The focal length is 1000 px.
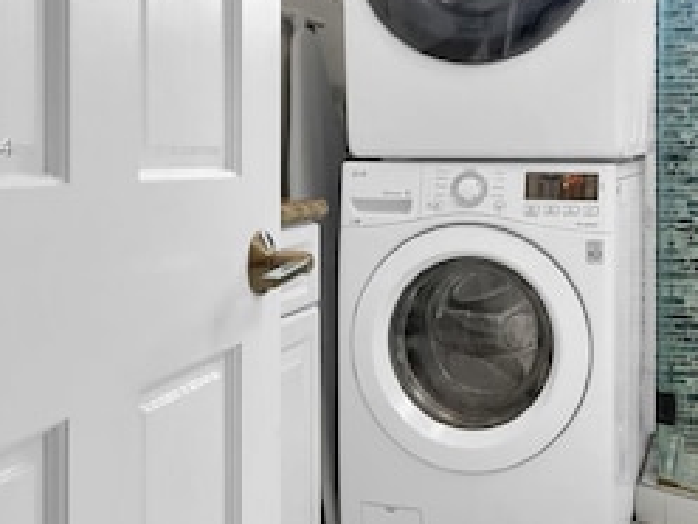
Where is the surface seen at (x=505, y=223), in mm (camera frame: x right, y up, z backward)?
(371, 89, -2369)

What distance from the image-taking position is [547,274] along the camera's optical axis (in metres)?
2.33

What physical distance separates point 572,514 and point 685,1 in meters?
1.41

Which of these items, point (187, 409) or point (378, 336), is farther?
point (378, 336)

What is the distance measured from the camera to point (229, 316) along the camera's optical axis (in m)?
1.03

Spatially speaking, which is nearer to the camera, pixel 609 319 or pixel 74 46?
pixel 74 46

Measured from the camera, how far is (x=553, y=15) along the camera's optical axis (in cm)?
237

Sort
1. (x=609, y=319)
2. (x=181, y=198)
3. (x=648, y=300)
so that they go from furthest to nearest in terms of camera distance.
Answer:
(x=648, y=300) > (x=609, y=319) > (x=181, y=198)

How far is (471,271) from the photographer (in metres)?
2.49

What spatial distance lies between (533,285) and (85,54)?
5.61 ft

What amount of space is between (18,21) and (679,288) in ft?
7.85

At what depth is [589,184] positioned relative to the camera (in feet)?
7.57

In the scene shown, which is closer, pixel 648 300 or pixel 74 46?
pixel 74 46

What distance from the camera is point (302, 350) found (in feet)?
6.19

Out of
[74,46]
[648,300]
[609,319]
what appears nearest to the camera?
[74,46]

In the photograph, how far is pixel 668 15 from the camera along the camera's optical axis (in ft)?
8.81

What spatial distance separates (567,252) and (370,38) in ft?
2.44

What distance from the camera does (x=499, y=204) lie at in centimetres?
237

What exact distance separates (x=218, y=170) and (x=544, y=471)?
1616 millimetres

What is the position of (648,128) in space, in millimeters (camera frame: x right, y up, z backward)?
(848, 376, -2744)

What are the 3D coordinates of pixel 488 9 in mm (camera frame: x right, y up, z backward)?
(342, 625, -2435)

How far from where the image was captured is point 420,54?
2494 mm

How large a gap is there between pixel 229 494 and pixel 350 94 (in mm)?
1669
